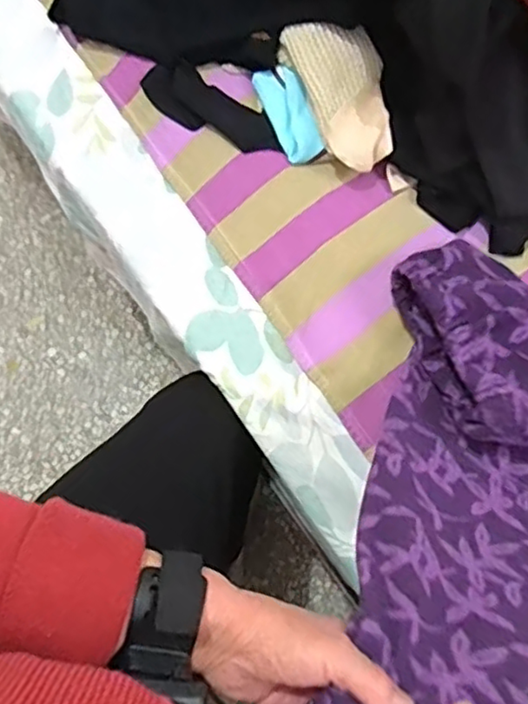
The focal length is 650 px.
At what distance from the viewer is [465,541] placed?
1.464 ft

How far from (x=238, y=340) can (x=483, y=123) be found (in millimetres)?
294

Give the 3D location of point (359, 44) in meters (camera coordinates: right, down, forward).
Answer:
(0.090, -0.288, 0.610)

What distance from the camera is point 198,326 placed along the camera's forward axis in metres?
0.641

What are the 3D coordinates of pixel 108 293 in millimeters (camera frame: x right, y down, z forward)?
(-284, -105, 1207)

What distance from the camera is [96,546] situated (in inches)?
13.17

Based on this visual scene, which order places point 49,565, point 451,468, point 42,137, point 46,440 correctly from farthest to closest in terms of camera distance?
point 46,440
point 42,137
point 451,468
point 49,565

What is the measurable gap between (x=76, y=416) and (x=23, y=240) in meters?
0.374

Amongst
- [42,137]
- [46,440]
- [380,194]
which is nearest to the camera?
[380,194]

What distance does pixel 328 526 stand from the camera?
22.54 inches

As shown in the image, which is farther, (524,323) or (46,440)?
(46,440)

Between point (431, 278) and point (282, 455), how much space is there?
8.24 inches

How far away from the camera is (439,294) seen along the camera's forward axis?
0.516 metres

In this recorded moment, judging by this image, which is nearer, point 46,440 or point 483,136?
point 483,136

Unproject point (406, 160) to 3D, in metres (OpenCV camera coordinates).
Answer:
(0.137, -0.183, 0.618)

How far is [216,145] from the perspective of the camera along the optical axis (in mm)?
656

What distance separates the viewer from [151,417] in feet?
2.048

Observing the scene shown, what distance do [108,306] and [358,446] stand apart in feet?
2.458

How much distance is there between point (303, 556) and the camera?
103.2cm

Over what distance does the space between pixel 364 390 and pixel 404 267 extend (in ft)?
0.365

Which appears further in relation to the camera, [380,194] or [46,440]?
[46,440]

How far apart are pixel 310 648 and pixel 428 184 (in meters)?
0.448

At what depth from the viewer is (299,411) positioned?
0.592 metres
